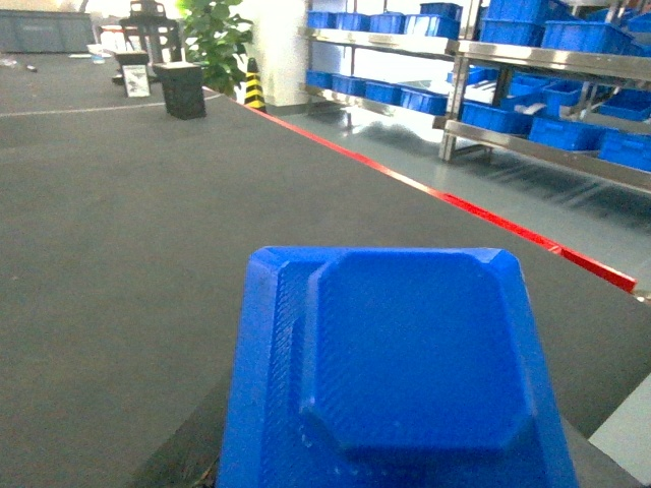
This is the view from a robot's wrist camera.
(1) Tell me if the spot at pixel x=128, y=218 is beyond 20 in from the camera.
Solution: yep
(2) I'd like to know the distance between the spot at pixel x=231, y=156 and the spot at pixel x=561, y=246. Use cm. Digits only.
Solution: 66.4
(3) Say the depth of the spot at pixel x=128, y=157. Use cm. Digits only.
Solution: 86.6
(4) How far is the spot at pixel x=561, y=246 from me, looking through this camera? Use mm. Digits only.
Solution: 596
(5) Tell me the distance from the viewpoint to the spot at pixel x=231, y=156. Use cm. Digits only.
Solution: 89.7
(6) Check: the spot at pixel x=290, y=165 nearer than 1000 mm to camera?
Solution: yep
